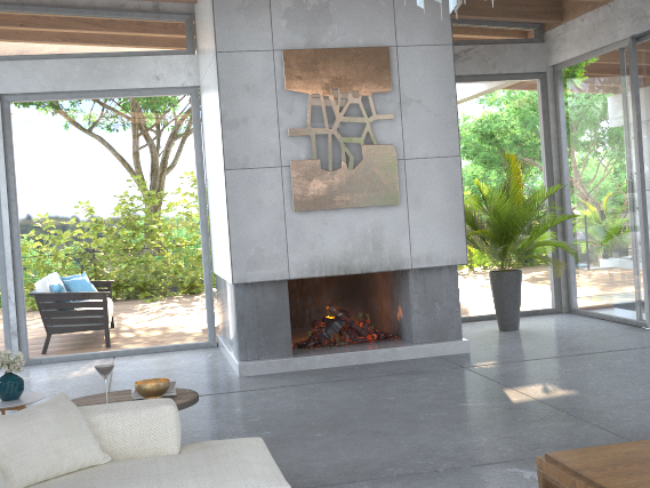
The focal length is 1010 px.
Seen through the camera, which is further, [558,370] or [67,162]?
[67,162]

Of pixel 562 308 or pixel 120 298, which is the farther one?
pixel 562 308

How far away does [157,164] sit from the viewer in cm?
1038

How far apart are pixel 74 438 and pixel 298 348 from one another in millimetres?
4874

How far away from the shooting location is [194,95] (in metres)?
10.4

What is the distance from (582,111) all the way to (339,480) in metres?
6.57

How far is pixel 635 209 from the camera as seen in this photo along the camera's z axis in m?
9.49

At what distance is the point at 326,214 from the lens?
28.0 feet

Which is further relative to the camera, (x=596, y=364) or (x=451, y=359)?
(x=451, y=359)

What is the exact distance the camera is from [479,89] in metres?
11.0

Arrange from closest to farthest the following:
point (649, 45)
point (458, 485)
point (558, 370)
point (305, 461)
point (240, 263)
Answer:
point (458, 485), point (305, 461), point (558, 370), point (240, 263), point (649, 45)

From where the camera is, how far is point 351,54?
8.50 m

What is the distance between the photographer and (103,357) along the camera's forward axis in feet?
33.8

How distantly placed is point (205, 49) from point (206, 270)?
2334 millimetres

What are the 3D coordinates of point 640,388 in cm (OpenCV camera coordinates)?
(210, 96, 668)

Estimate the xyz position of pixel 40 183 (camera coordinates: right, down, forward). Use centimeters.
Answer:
(-282, -60, 1019)

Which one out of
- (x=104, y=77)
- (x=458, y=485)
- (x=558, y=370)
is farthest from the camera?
(x=104, y=77)

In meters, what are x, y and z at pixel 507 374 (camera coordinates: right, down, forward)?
(1.37, 0.98, 7.58)

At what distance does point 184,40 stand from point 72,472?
6857 mm

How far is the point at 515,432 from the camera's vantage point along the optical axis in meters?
5.70

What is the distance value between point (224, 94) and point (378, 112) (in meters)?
1.31

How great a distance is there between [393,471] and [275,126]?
403 centimetres

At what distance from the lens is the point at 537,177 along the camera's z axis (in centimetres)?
1114
